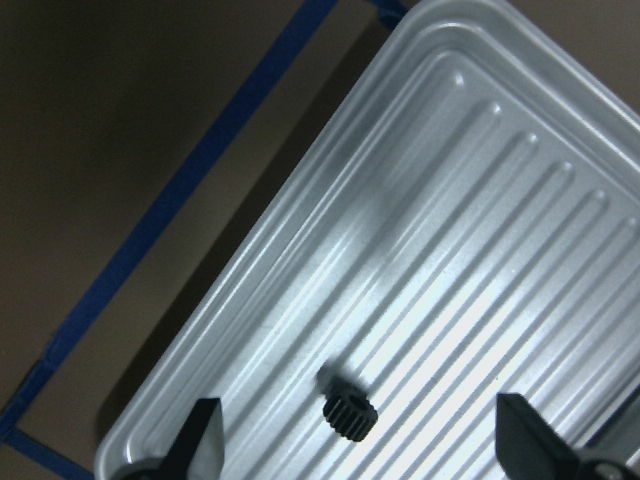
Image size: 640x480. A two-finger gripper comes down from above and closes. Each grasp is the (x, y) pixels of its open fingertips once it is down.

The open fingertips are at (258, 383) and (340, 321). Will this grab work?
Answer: No

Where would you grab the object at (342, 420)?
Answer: [[321, 435], [377, 376]]

